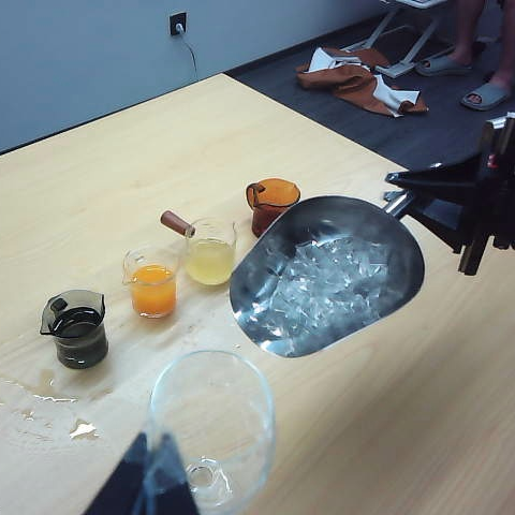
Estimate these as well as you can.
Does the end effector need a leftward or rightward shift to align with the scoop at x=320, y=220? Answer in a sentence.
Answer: The scoop at x=320, y=220 is positioned to the gripper's right.
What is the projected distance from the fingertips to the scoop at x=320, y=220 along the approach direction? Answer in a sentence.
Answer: The scoop at x=320, y=220 lies ahead of the gripper tips, along the gripper axis, by 323 mm.
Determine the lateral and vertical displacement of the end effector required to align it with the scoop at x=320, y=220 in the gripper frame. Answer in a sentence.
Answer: To line the gripper up with the scoop at x=320, y=220 in its own frame, it should move 111 mm right and 96 mm down.
